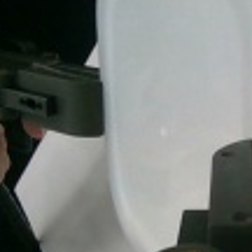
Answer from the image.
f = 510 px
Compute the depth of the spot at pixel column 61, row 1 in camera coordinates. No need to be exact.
1147 millimetres
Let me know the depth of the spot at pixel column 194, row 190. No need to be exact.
173 millimetres
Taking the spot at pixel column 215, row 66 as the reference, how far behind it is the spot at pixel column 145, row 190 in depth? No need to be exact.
49 millimetres
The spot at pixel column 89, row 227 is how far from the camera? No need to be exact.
386 millimetres
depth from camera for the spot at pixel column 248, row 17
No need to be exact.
117 millimetres
